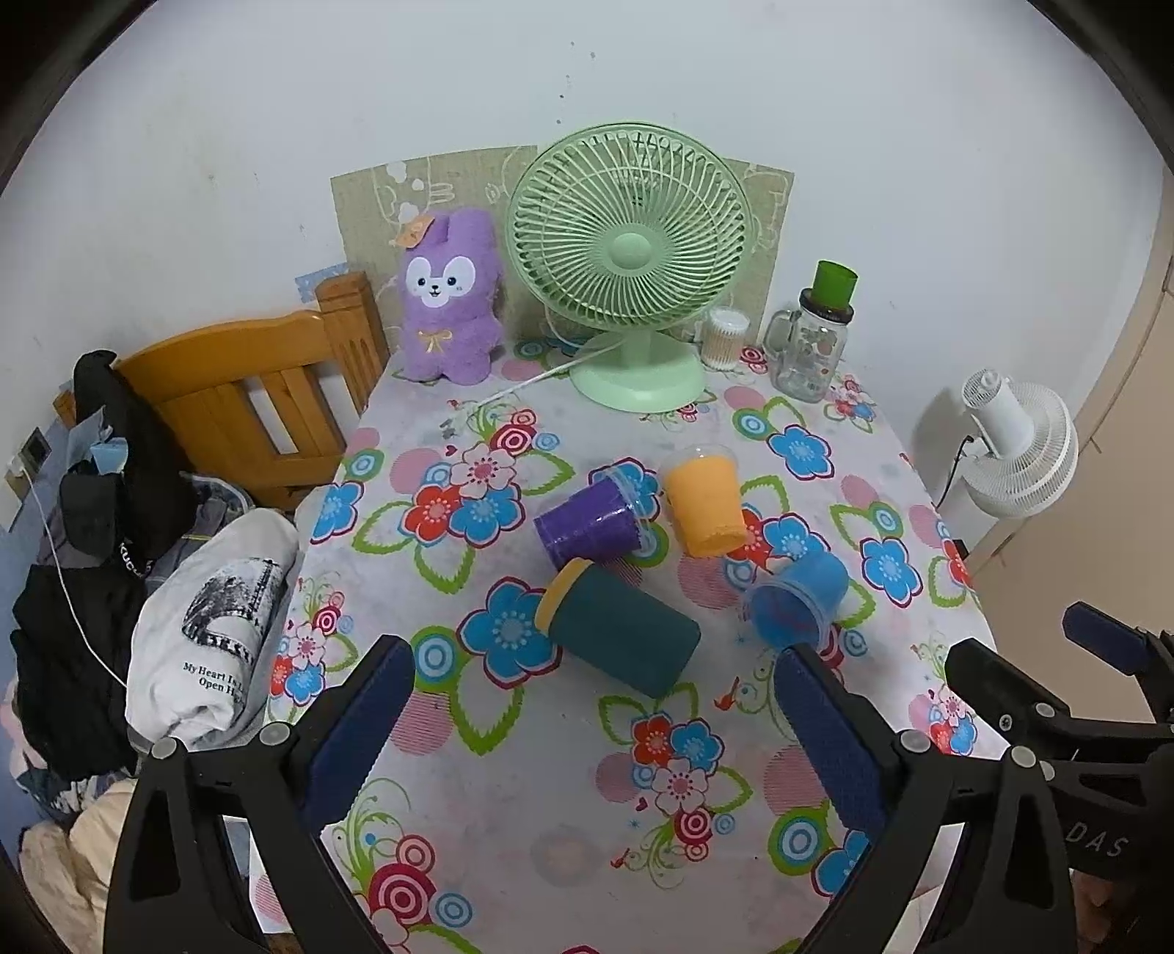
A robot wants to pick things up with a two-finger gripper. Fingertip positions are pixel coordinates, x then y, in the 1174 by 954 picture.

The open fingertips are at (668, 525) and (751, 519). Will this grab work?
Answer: Yes

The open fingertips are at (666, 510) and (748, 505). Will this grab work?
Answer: Yes

